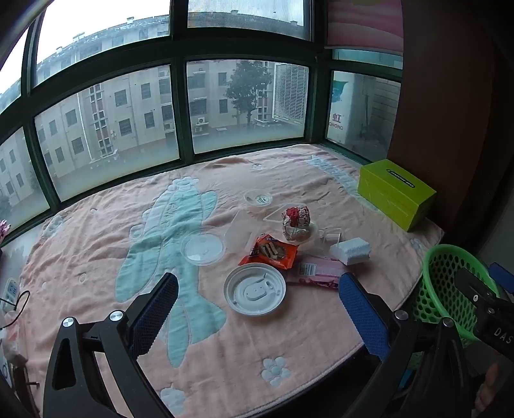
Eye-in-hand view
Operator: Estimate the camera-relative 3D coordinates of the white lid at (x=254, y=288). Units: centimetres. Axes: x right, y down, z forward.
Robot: (-0.3, 11.0, 30.1)
